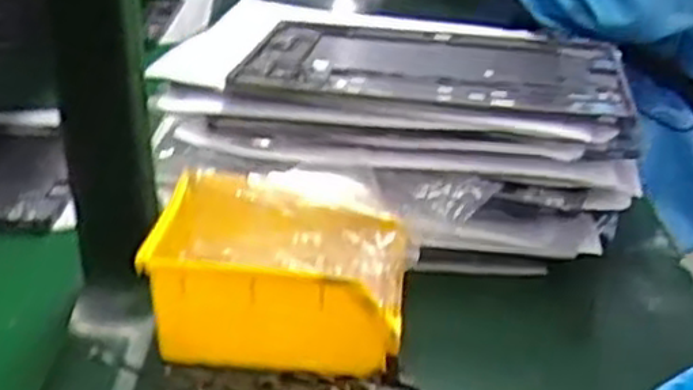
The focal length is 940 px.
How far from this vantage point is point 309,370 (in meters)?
0.52

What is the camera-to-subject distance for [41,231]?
65.7 cm

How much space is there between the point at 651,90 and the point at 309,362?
81.5cm

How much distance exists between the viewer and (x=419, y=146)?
1.940 feet

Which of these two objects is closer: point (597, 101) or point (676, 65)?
point (597, 101)

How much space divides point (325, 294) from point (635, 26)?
633mm

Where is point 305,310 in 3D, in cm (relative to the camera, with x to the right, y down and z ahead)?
(-2.2, 6.0, 49.4)

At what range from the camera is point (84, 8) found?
0.49 meters

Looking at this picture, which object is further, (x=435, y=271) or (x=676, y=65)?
(x=676, y=65)

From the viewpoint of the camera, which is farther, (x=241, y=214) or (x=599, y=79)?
(x=599, y=79)

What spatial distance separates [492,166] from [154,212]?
0.21 m

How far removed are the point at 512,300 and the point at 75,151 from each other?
291 mm

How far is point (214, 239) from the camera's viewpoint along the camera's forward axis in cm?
54.3

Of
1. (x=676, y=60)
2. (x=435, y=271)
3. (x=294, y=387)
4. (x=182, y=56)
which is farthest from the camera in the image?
(x=676, y=60)

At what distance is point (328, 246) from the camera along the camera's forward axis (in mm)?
536

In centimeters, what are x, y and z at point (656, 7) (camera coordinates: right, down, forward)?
(32.6, -19.7, 99.0)

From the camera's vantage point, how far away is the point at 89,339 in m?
0.52

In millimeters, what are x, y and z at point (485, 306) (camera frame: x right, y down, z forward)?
(90, 72, 613)

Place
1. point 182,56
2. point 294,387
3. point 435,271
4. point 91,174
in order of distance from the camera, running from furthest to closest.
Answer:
point 182,56 → point 435,271 → point 91,174 → point 294,387

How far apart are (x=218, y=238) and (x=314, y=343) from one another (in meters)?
0.09

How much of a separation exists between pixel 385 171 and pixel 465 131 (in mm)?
56

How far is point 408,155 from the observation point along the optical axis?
59.3 cm

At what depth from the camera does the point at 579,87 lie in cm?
62.9
